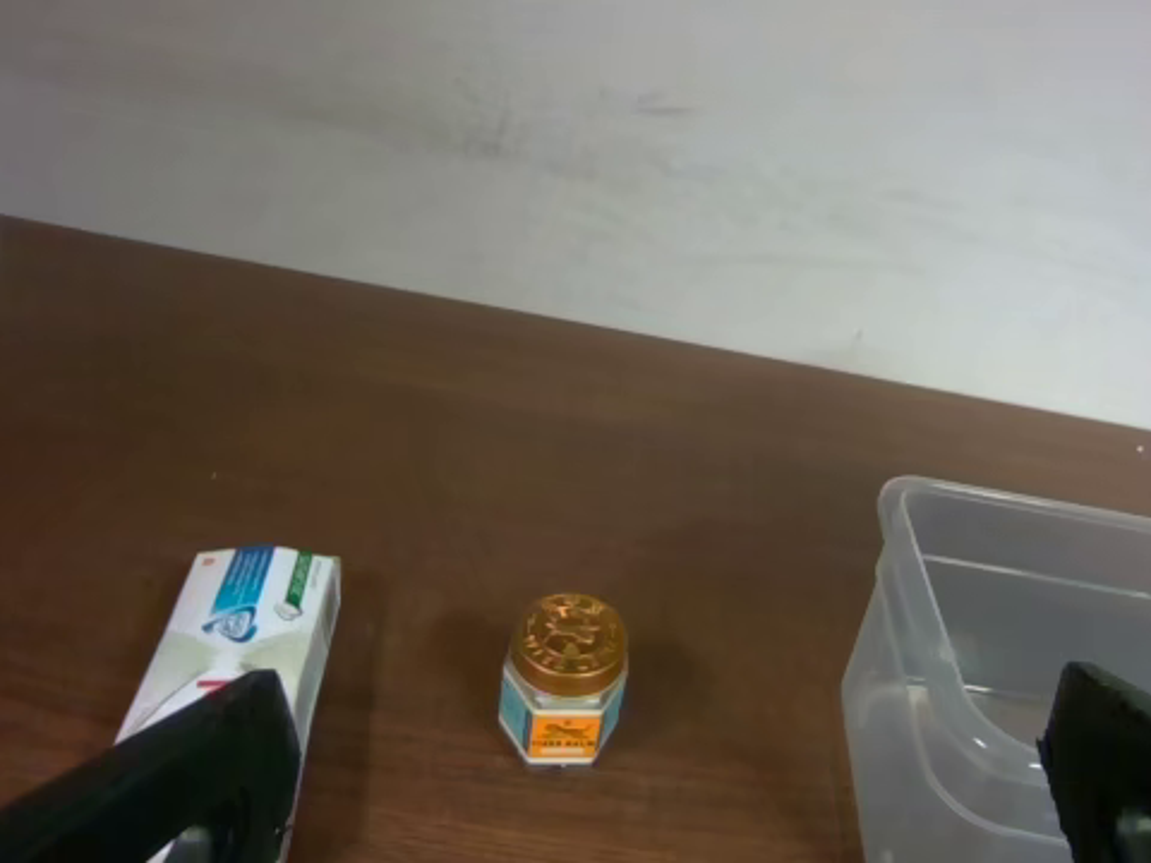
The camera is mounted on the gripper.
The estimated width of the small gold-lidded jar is 4 cm.
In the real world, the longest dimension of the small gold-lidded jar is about 6 cm.
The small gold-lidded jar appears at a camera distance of 26 cm.
